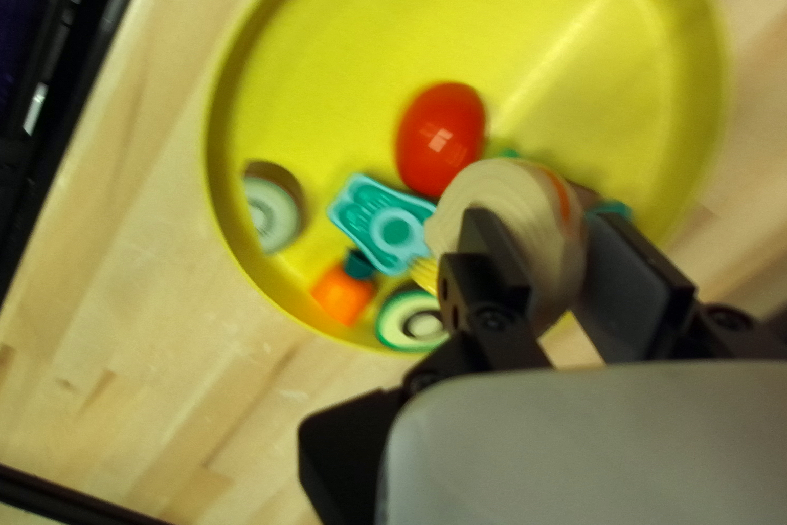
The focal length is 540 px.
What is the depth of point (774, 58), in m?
0.257
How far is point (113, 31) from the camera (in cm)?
26.2
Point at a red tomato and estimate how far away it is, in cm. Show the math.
Position in the image: (441, 130)
Edge pixels: (399, 173), (479, 98)
Span in pixels = sqrt((479 - 399)**2 + (173 - 98)**2) = 110 px
Actual span ~ 5.2 cm
Depth = focal length * actual span / span in pixels = 540 * 5.2 / 110 = 25.5 cm
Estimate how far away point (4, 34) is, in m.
0.252
